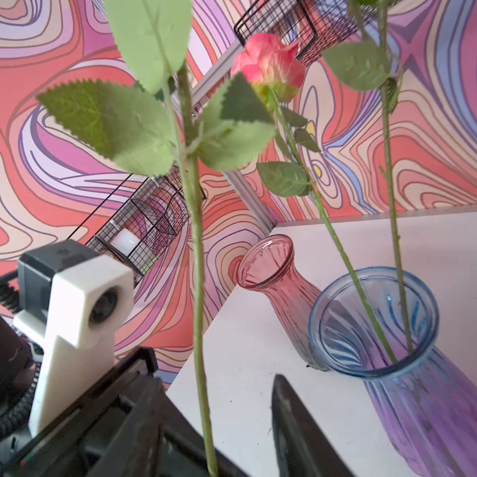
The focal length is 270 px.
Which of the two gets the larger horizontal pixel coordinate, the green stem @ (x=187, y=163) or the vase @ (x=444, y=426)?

the vase

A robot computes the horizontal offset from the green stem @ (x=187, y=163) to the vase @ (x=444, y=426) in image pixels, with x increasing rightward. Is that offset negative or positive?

positive

